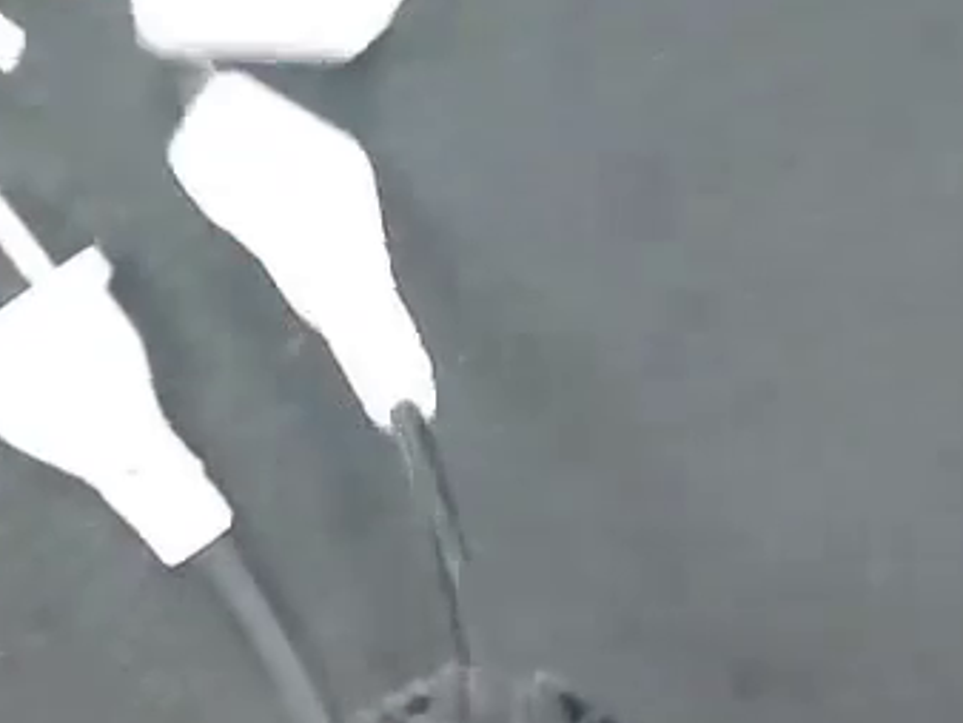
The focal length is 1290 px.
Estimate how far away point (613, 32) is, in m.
0.188
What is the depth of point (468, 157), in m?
0.186
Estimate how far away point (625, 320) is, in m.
0.197
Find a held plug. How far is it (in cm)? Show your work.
Location: (286, 203)
Edges: (203, 83), (432, 363)
Apparent span = sqrt((432 - 203)**2 + (363 - 83)**2) = 362 px
Actual span ~ 4.8 cm
Distance = focal length * actual span / apparent span = 1290 * 4.8 / 362 = 17.1 cm
